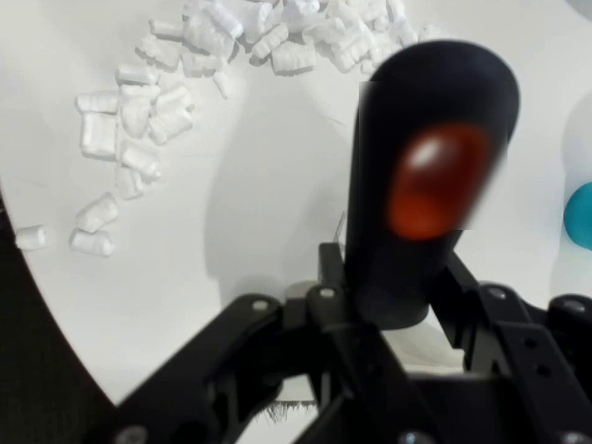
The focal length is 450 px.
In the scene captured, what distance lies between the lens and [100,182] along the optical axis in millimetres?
318

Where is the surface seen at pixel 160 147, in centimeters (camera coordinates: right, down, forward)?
(-9.7, -5.3, 32.3)

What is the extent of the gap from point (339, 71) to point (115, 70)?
159 mm

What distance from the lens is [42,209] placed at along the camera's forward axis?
12.35 inches

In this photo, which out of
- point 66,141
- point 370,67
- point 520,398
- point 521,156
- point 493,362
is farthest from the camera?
point 521,156

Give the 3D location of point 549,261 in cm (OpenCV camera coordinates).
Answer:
(23.4, 3.7, 41.5)

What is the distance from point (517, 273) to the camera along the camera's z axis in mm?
410

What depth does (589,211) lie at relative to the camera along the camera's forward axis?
0.377m

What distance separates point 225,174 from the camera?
33.7cm

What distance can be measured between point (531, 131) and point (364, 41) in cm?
16.8

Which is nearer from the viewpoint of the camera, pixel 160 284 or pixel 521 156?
pixel 160 284

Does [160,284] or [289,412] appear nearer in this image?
[160,284]

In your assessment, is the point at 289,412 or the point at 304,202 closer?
the point at 304,202

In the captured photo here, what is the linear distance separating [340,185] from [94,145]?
18.0 cm

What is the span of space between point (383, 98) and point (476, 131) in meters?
0.021

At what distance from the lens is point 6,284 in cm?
102.7

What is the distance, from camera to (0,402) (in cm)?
106.6

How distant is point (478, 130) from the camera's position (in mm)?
96

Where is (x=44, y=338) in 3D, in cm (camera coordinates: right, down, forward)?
(-58.7, 27.3, 106.4)

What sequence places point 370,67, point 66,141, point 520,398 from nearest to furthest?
point 520,398 < point 66,141 < point 370,67

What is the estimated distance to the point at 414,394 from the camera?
7.9cm

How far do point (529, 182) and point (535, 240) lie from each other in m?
0.054

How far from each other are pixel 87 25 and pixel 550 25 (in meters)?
0.359
